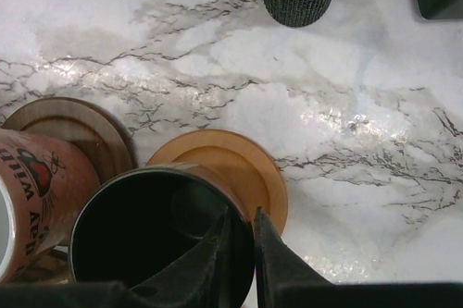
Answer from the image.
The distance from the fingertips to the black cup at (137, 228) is 2 inches.
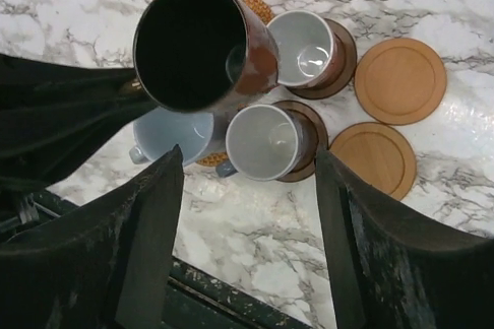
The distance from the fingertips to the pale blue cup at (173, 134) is 11 inches.
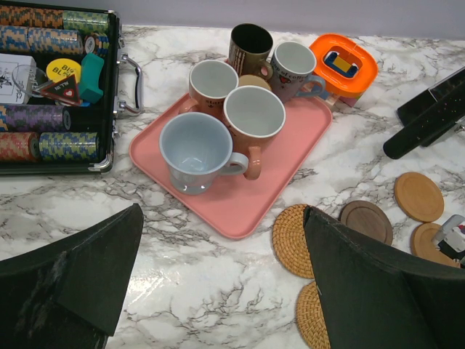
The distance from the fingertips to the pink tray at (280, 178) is 12 inches.
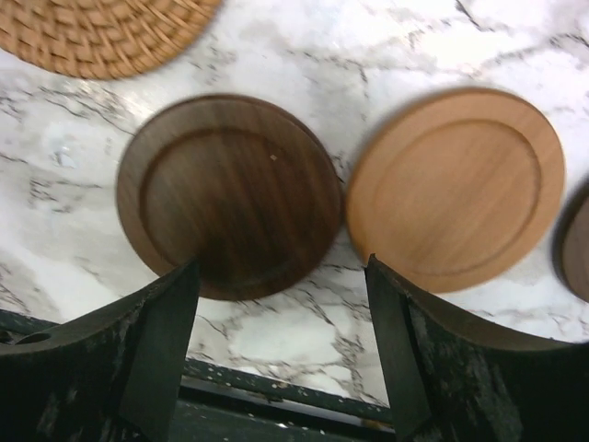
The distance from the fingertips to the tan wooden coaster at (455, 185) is 3 inches.
